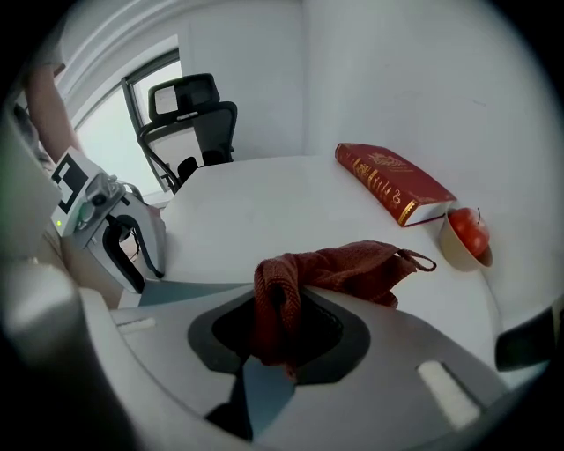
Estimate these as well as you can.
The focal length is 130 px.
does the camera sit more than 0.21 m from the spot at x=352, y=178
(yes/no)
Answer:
yes
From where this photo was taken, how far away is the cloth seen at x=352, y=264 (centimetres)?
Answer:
From the lens, the cloth seen at x=352, y=264 is about 10.3 cm away.
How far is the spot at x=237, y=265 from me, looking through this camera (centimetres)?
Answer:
From the viewpoint of this photo, the spot at x=237, y=265 is 15.0 cm away.
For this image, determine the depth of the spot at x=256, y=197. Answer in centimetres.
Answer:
The camera sees the spot at x=256, y=197 at a depth of 24.2 cm.
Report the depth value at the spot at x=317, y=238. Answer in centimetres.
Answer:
The spot at x=317, y=238 has a depth from the camera of 17.3 cm.
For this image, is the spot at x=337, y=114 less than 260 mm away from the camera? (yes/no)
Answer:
no
